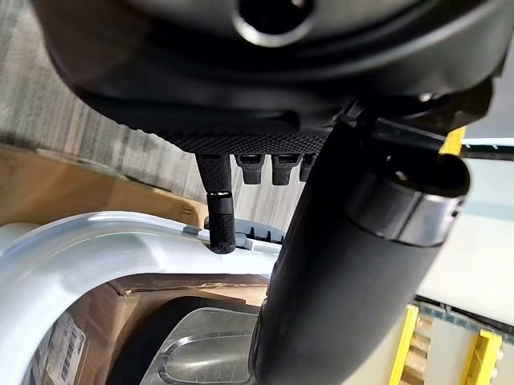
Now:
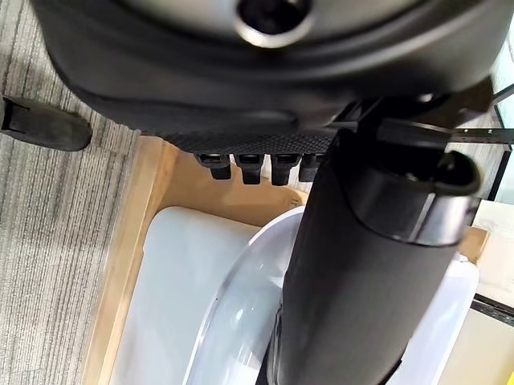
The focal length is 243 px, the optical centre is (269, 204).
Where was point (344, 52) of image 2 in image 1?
on the gripper
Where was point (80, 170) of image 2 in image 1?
out of view
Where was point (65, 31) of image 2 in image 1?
on the gripper
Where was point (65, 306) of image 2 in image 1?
out of view
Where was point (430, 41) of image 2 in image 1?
on the gripper
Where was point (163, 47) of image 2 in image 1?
on the gripper
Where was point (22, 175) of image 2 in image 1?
out of view
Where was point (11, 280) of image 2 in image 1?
out of view
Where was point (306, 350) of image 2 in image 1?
on the gripper
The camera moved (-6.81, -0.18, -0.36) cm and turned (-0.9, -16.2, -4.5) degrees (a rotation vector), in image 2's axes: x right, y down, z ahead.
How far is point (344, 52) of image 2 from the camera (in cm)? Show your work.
In image 1: it moves with the camera, so can't triangulate
Estimated depth ≈ 4.3 cm
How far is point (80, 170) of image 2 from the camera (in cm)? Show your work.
In image 1: out of view, so can't triangulate
Estimated depth ≈ 44.0 cm
